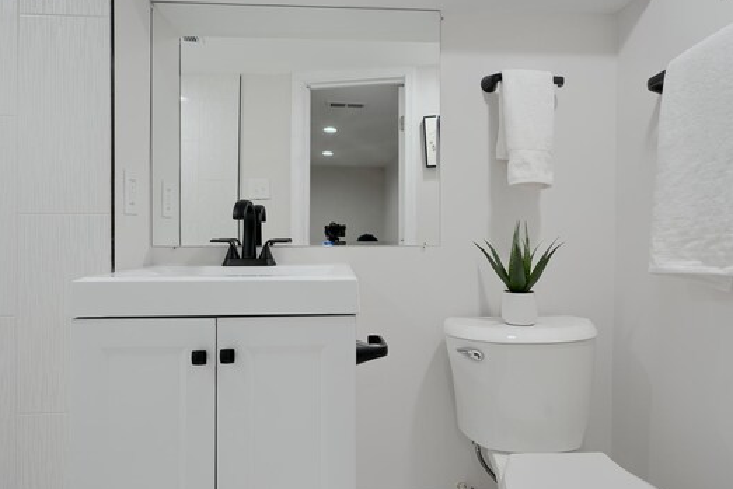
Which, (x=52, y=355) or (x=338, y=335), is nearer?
(x=338, y=335)

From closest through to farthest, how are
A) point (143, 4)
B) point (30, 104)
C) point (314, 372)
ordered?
point (314, 372)
point (30, 104)
point (143, 4)

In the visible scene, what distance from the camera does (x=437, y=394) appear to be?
1.41m

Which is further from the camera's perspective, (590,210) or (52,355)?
(590,210)

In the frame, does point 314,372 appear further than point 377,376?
No

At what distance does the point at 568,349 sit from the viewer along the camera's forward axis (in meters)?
1.16

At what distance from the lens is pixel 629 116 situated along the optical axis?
1357 millimetres

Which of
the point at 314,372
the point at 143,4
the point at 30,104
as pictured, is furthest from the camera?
the point at 143,4

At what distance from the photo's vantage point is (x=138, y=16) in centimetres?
123

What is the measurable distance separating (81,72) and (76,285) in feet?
2.07

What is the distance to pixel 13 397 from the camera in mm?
1082

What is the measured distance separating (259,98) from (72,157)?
57cm

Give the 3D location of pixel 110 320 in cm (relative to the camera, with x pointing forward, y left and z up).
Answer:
(80, 49, -14)

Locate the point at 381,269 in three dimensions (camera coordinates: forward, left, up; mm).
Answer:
(1400, -50, -82)

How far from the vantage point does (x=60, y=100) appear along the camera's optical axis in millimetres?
1077

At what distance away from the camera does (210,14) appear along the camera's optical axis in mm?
1344

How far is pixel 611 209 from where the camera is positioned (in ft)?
4.70

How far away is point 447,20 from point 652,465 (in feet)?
4.94

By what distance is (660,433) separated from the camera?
124 cm

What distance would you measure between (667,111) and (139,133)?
1430 mm

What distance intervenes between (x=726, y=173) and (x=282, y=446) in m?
1.05

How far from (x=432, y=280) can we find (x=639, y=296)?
0.62 meters

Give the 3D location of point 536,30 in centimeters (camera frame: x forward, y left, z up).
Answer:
(142, -57, 72)
